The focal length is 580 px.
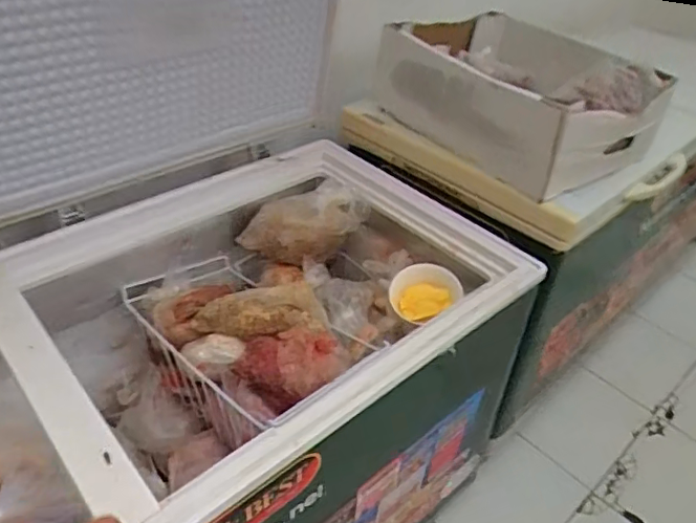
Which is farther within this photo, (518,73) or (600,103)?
(518,73)

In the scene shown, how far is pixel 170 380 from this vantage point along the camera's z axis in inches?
46.63

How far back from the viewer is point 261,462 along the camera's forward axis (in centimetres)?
74.5

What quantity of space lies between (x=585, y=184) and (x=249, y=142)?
698 millimetres

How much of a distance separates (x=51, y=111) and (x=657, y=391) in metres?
1.71

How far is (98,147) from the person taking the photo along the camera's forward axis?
1030 mm

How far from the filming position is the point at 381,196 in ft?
4.04

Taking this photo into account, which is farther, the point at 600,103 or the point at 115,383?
the point at 115,383

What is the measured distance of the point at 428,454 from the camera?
1.14m

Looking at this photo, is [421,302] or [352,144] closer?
[421,302]

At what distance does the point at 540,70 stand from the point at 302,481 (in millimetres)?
1011

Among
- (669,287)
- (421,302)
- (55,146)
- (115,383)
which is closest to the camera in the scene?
(55,146)

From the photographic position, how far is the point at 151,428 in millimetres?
1120

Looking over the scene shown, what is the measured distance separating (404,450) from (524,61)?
0.90 m

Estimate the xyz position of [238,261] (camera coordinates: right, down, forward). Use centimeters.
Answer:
(-23.9, 0.0, 127.4)

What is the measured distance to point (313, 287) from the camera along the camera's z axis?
3.947 feet

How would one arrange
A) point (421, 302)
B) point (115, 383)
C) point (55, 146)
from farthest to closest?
point (115, 383)
point (421, 302)
point (55, 146)

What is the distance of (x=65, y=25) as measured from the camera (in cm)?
80.3

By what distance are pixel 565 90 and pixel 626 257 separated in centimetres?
50.3

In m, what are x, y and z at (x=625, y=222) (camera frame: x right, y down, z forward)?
(0.689, -0.096, 1.432)

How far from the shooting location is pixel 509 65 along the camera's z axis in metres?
1.33

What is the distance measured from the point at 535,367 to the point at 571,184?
18.37 inches

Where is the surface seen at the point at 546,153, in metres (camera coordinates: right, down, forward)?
(0.362, -0.197, 1.050)
